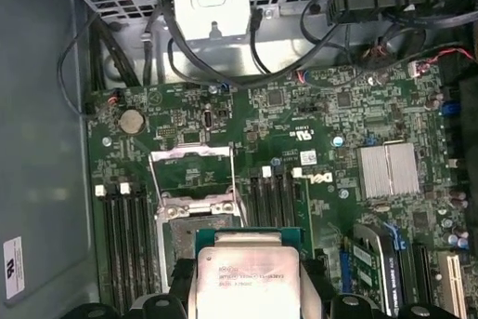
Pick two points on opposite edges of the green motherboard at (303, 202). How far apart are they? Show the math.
Physical size ≈ 30.2 cm
Edges: (94, 211), (455, 197)
Apparent size = √((455 - 94)² + (211 - 197)²) = 361 px
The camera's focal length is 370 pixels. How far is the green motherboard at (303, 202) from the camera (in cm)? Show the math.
Distance from the camera = focal length · physical size / apparent size = 370 · 30.2 / 361 = 31.0 cm
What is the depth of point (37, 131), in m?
0.236
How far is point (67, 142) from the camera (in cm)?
28.0
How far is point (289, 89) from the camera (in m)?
0.314
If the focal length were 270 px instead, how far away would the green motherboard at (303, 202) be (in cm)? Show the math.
Distance from the camera = focal length · physical size / apparent size = 270 · 30.2 / 361 = 22.6 cm
